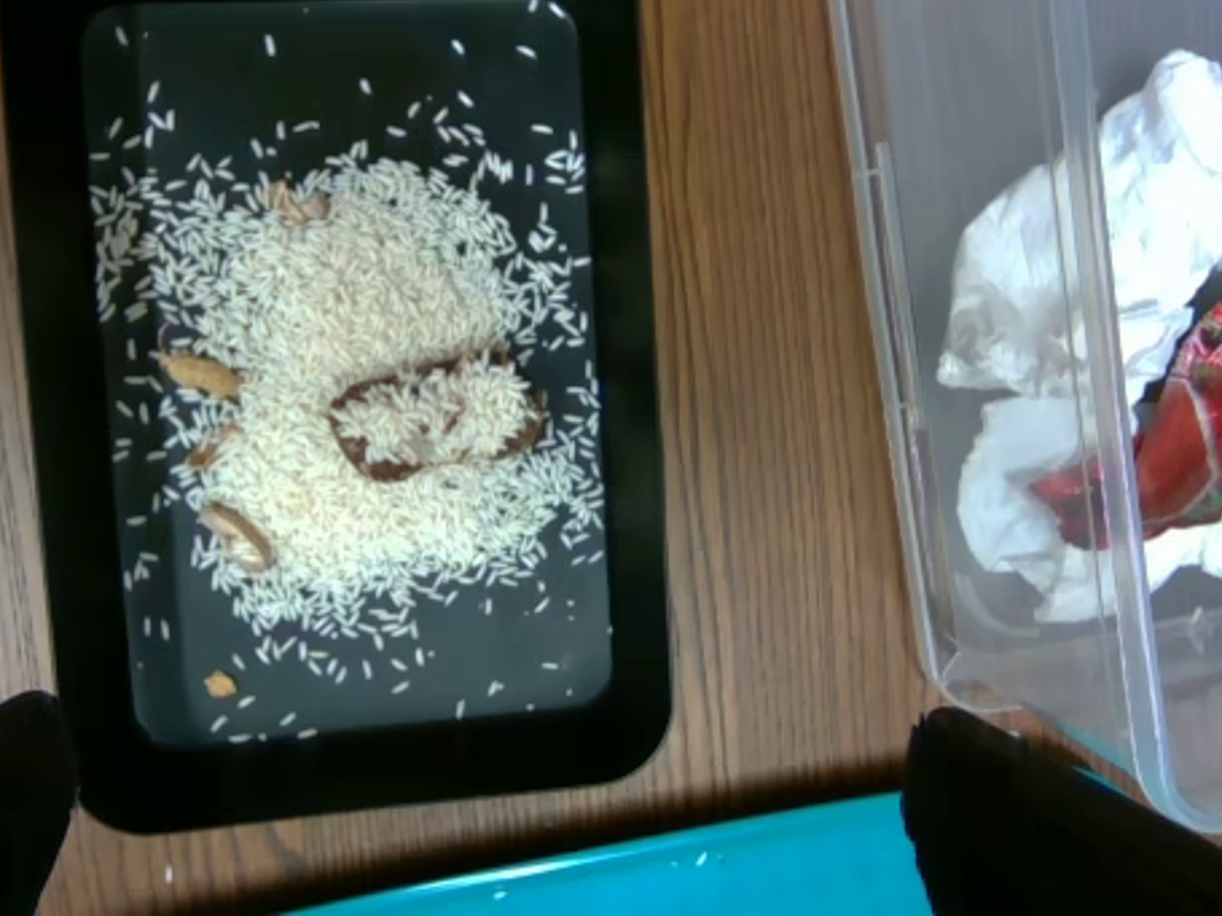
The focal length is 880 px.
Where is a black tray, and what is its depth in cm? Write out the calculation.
Location: (165, 780)
Edges: (30, 393), (650, 357)
Size in pixels = √((650 − 30)² + (393 − 357)²) = 621 px
Physical size ≈ 20.9 cm
Depth = focal length × physical size / size in pixels = 880 × 20.9 / 621 = 29.6 cm
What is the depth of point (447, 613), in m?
0.306
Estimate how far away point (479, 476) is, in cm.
30.3
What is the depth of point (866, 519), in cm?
32.6
